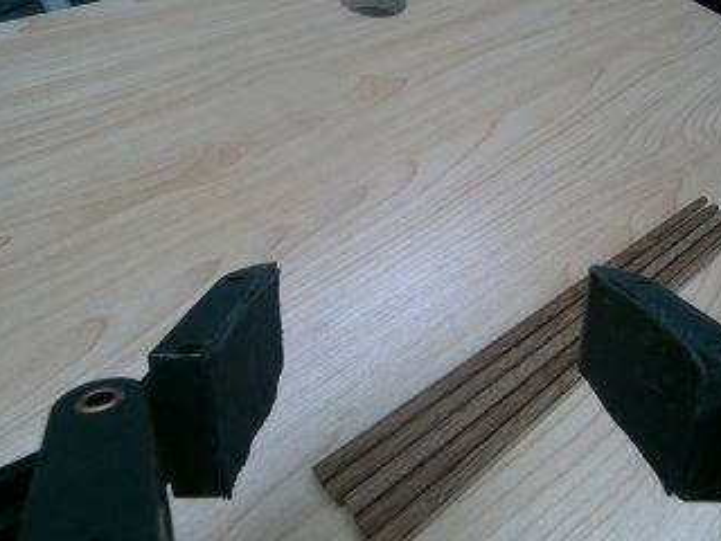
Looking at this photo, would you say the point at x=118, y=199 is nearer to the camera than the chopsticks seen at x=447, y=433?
no
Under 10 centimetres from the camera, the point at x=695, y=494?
yes
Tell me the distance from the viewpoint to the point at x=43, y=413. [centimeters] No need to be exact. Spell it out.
eighteen centimetres
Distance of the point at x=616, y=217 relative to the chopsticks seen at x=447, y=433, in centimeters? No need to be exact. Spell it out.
sixteen centimetres
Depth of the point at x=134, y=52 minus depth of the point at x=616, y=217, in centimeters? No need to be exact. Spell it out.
five centimetres
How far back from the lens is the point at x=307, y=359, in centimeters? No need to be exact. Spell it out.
twenty centimetres
